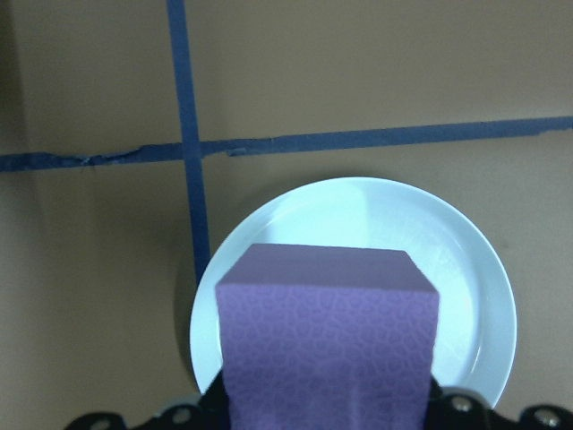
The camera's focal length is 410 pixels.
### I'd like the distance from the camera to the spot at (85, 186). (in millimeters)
246

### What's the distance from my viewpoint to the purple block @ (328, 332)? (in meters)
0.110

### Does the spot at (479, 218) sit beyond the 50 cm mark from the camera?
nope

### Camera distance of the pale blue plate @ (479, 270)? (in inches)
9.8

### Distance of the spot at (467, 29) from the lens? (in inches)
9.3

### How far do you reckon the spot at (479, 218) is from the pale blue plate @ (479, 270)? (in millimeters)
31

